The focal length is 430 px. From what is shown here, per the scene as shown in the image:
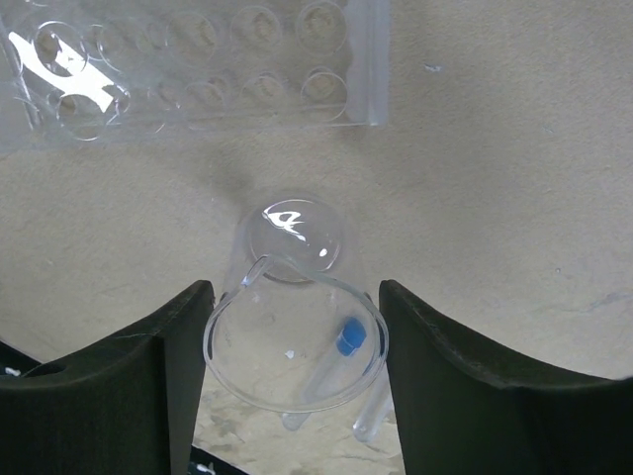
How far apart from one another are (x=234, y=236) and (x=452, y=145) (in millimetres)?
99

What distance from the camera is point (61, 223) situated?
184 millimetres

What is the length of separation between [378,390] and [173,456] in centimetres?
16.4

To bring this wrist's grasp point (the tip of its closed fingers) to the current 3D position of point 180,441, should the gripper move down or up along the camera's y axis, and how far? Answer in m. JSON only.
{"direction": "down", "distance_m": 0.033}

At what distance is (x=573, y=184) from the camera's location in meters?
0.19

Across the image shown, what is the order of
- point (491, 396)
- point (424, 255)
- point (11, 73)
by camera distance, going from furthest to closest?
point (424, 255) → point (11, 73) → point (491, 396)

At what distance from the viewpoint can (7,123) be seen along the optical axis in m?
0.16

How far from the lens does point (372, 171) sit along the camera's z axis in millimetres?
180

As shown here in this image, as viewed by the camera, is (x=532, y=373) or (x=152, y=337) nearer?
(x=532, y=373)

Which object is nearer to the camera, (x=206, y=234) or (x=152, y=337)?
(x=152, y=337)

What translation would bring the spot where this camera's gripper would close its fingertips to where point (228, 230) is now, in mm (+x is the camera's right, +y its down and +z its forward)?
(-32, -21, 40)

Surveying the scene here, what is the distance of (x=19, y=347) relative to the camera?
8.56 inches

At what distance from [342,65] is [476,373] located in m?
0.12

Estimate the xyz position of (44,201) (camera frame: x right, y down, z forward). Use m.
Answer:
(-0.117, -0.015, 0.179)

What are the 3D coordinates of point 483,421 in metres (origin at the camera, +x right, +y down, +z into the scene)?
(0.025, 0.028, 0.066)

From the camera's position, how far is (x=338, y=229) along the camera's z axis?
0.629ft

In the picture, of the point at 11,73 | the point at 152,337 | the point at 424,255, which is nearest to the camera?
the point at 152,337

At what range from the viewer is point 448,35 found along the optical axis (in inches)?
6.14

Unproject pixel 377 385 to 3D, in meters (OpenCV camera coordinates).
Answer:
(0.034, 0.083, 0.241)

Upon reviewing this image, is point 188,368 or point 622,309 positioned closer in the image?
point 188,368

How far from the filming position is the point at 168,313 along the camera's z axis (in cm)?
10.9

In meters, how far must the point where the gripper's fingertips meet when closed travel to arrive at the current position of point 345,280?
0.06

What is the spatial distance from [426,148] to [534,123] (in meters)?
0.04

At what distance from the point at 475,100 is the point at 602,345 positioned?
16.0cm

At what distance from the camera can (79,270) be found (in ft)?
0.64

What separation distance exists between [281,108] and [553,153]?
113 mm

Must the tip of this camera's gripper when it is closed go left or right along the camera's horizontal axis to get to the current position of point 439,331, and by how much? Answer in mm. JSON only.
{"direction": "right", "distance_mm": 35}
